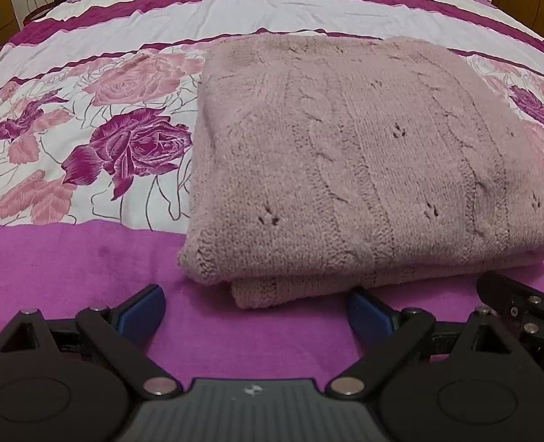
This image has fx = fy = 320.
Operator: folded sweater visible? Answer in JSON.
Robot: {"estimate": true}
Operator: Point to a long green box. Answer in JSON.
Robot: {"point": null}
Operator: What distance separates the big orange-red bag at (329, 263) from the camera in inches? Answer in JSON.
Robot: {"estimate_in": null}
